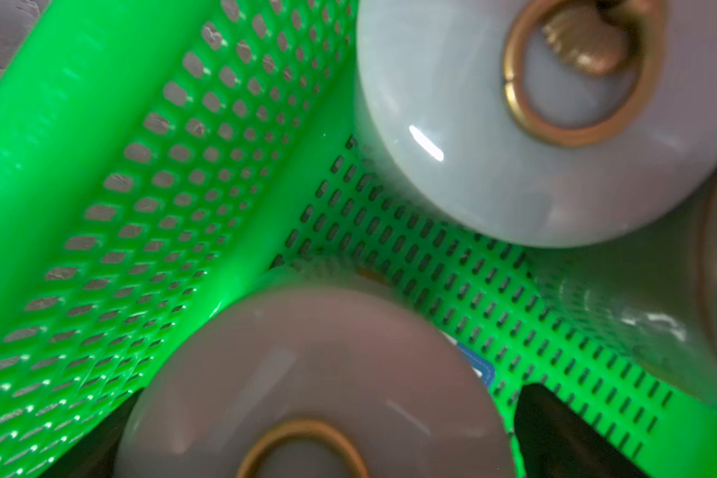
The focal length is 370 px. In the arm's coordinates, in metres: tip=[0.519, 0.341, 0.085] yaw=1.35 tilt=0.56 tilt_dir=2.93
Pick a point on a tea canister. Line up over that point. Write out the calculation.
Tea canister: pixel (310, 389)
Spot straight below the gripper: (336, 410)
Gap right in the image ≈ -0.005 m
Gap up in the image ≈ 0.016 m
Image right, in the arm's axes = (cos(yaw), sin(yaw)) = (cos(1.35), sin(1.35)) = (0.219, 0.976)
Image up, in the arm's axes = (-sin(yaw), cos(yaw)) = (-0.976, 0.219)
Move = gap right · image right + gap up · image up = -0.005 · (0.219, 0.976) + 0.016 · (-0.976, 0.219) = (-0.017, -0.001) m
Goal = tip + move = (0.519, 0.341) + (-0.017, -0.001) = (0.502, 0.340) m
Distance to move = √((-0.017)² + (-0.001)²) = 0.017 m
Lined up to begin with (within 0.02 m)? 0.017 < 0.02, so yes
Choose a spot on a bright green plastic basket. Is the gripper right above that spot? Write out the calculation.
Bright green plastic basket: pixel (3, 172)
Spot straight below the gripper: (336, 410)
Gap right in the image ≈ -0.060 m
Gap up in the image ≈ 0.051 m
Image right, in the arm's axes = (cos(yaw), sin(yaw)) = (cos(1.35), sin(1.35)) = (0.219, 0.976)
Image up, in the arm's axes = (-sin(yaw), cos(yaw)) = (-0.976, 0.219)
Move = gap right · image right + gap up · image up = -0.060 · (0.219, 0.976) + 0.051 · (-0.976, 0.219) = (-0.063, -0.047) m
Goal = tip + move = (0.519, 0.341) + (-0.063, -0.047) = (0.456, 0.294) m
Distance to move = √((-0.063)² + (-0.047)²) = 0.079 m
Lined up (within 0.02 m)? 0.079 ≥ 0.02, so no
